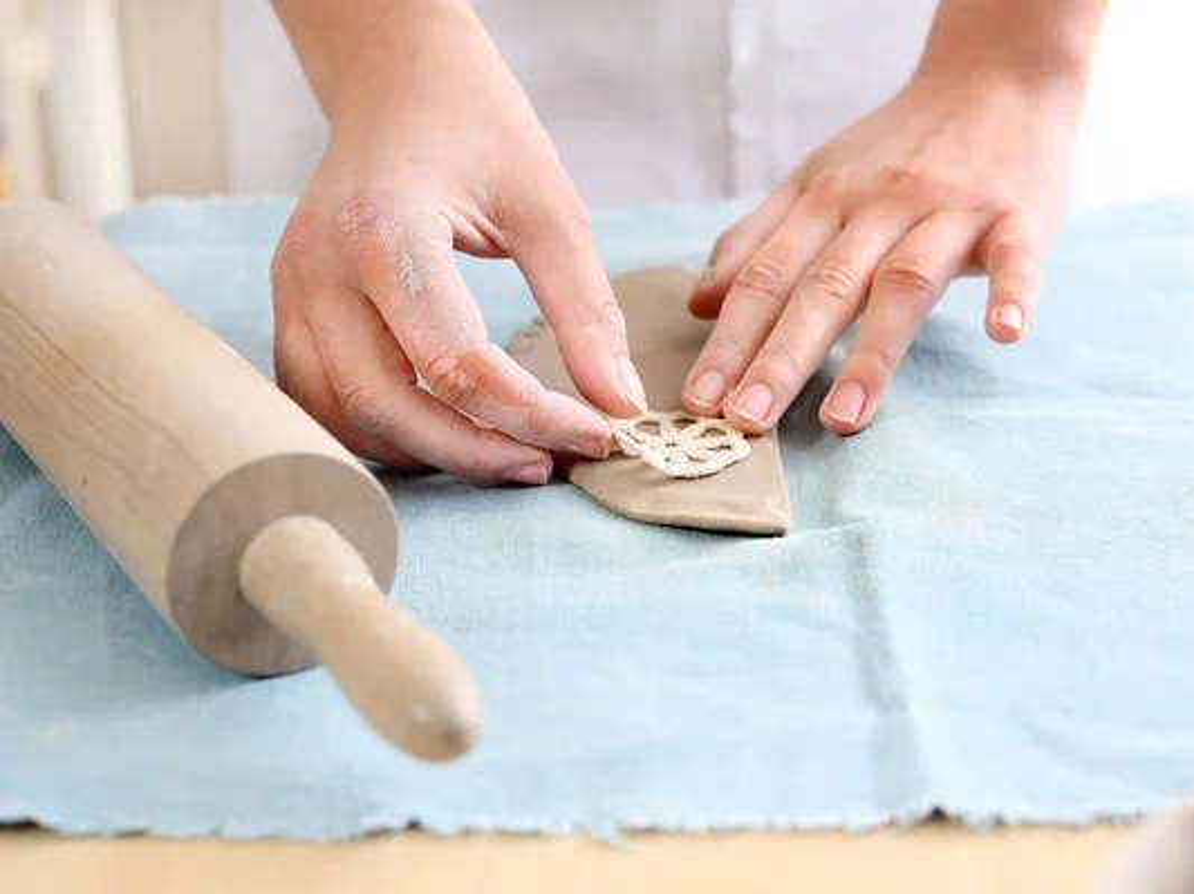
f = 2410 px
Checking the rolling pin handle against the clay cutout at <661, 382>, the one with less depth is the rolling pin handle.
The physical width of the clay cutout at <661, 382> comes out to 9.5 cm.
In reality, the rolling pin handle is 2.5 cm wide.
